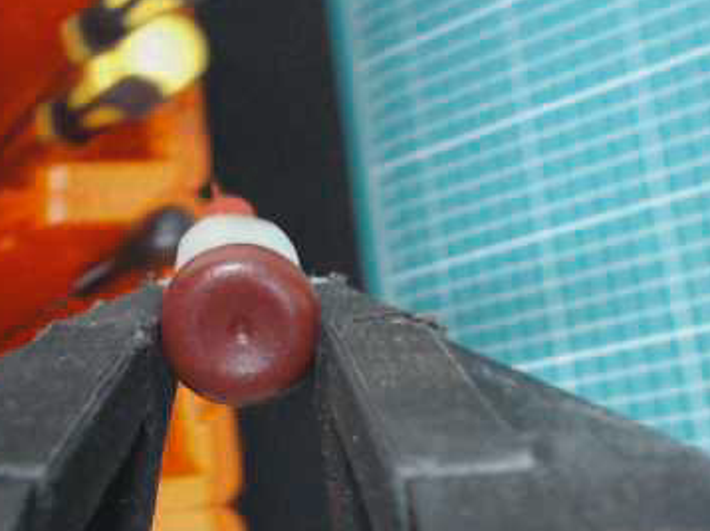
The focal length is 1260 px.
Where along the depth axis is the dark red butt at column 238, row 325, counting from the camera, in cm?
~13.9 centimetres
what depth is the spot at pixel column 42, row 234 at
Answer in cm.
~41.8 centimetres
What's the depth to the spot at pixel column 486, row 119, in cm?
~53.1 centimetres
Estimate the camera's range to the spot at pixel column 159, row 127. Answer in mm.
~434 millimetres
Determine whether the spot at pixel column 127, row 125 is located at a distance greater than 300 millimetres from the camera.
Yep
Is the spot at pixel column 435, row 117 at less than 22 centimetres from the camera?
Nope
